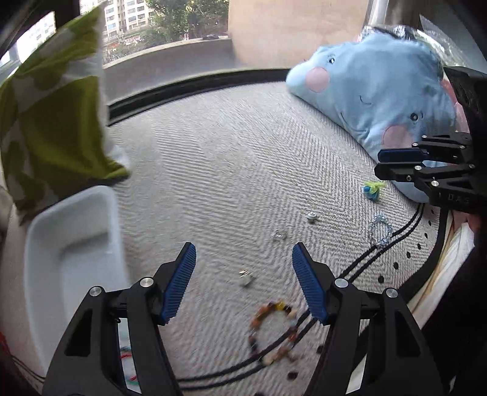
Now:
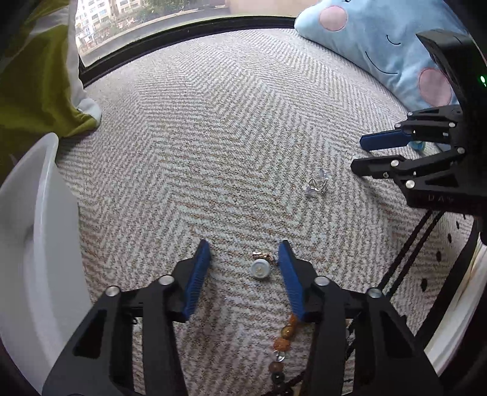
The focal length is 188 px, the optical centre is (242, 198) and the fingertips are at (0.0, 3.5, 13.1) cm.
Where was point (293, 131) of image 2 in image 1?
[269, 196]
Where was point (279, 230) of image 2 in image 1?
[255, 259]
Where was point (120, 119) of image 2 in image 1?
[149, 173]
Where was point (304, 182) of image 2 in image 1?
[272, 231]
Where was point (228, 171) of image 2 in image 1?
[226, 223]
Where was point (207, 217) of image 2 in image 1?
[214, 250]
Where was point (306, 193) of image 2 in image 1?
[272, 238]
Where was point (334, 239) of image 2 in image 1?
[288, 266]
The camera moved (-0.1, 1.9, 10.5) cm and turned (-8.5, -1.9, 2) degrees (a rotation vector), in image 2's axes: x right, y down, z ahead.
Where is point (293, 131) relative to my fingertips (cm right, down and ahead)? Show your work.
Same point in image 1: (269, 196)
Lens distortion: too large to triangulate
Estimated depth ~ 17.3 cm
Right of the camera ~ 5.0 cm
Down from the camera ~ -6.6 cm
From the fingertips = (right, down, depth) - fingertips = (5.0, -6.6, 17.3) - (0.0, 3.5, 13.1) = (5.0, -10.1, 4.2) cm
Would the fingertips close on that exact spot? no
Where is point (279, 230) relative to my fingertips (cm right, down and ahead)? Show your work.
Same point in image 1: (255, 259)
Lens distortion: small
Without the rotation = (255, 259) rotated by (8.5, 1.9, -2) degrees = (262, 229)
Disparity in x = 262 - 279 = -17 px
Pixels from centre = 262 - 242 = 20 px
Depth = (focal length * move right - pixels from centre * move ahead) / disparity = (188 * (-0.1) - 20 * 10.5) / (-17) = (-18.8 - 210) / (-17) = -228.8 / (-17) = 13.5 cm
Right of the camera = (x - centre x) * depth / focal length = (279 - 242) * 13.5 / 188 = 2.7 cm
Down from the camera = (y - centre y) * depth / focal length = (230 - 198) * 13.5 / 188 = 2.3 cm
From the fingertips = (right, down, depth) - fingertips = (2.7, 2.3, 13.5) - (0.0, 3.5, 13.1) = (2.7, -1.2, 0.4) cm
Would the fingertips close on that exact spot? maybe
